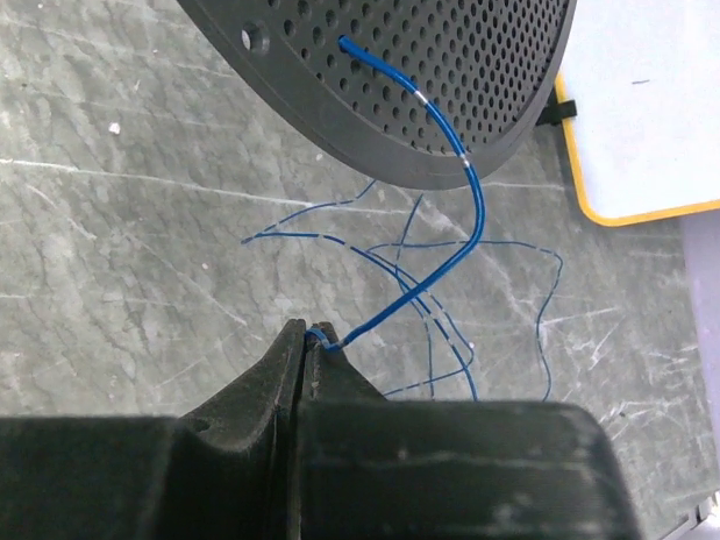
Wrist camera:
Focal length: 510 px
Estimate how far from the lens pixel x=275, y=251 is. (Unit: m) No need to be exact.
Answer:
0.34 m
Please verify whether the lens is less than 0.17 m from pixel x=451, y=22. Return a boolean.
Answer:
true
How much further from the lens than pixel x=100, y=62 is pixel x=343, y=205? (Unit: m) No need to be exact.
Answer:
0.07 m
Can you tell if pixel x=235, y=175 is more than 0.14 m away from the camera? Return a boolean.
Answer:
true
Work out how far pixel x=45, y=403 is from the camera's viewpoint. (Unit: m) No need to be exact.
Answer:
0.28 m
